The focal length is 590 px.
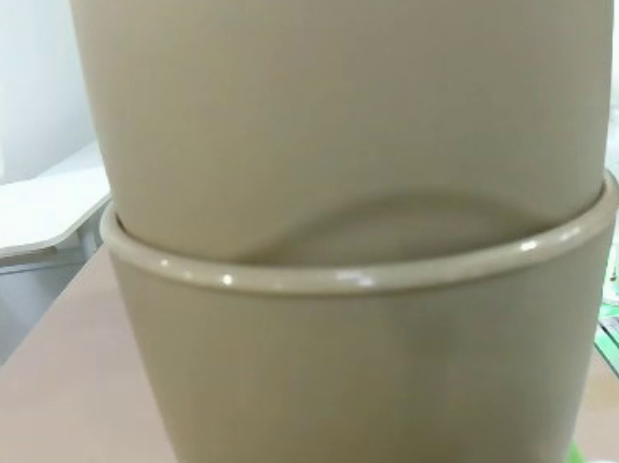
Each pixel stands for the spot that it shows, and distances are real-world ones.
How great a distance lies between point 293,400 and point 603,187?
0.047 metres

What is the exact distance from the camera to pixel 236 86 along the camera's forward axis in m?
0.054

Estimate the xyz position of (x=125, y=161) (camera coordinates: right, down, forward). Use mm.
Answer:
(-21, -8, 65)

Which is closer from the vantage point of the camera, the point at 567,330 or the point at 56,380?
the point at 567,330

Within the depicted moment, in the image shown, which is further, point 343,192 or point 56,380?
point 56,380

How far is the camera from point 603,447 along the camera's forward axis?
1.204 ft

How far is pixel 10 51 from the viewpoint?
2.258 meters

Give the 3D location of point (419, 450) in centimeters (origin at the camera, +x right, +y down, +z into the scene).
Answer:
(1.3, 2.6, 6.6)

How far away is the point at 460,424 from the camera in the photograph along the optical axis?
2.58 inches

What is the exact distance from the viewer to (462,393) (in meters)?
0.064

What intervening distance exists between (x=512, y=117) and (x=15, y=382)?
622 mm

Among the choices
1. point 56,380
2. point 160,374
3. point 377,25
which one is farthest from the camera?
point 56,380

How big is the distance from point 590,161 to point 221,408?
5.3cm

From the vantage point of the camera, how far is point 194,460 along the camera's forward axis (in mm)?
81

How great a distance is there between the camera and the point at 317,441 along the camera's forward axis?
66 millimetres

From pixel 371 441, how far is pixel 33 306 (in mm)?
2542

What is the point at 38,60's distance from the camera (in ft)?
8.178

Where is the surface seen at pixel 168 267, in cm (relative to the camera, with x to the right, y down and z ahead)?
(-1.6, 0.4, 6.5)

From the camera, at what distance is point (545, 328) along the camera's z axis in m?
0.064

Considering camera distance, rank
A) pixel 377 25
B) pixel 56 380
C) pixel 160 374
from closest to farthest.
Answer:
pixel 377 25, pixel 160 374, pixel 56 380

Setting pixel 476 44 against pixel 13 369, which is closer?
pixel 476 44

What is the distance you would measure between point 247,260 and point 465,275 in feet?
0.073

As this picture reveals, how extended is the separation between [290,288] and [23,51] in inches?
108.56
